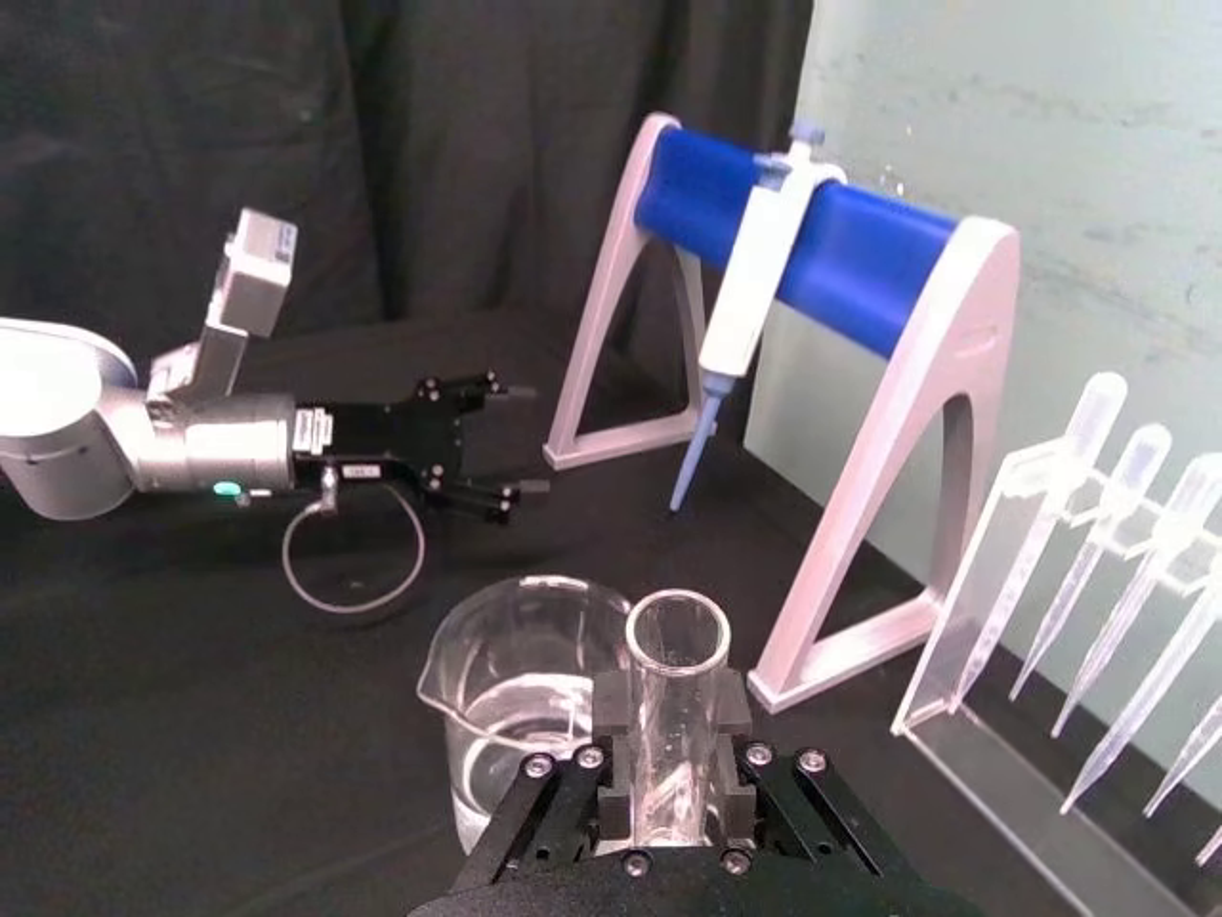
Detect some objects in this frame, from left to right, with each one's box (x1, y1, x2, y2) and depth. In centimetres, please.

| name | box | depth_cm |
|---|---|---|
| clear glass beaker | [418, 575, 630, 852] | 36.9 |
| clear acrylic rack | [894, 373, 1222, 917] | 74.2 |
| white pipette | [949, 373, 1127, 713] | 30.5 |
| white pipette | [1010, 424, 1170, 701] | 29.5 |
| white pipette | [1062, 562, 1222, 814] | 30.6 |

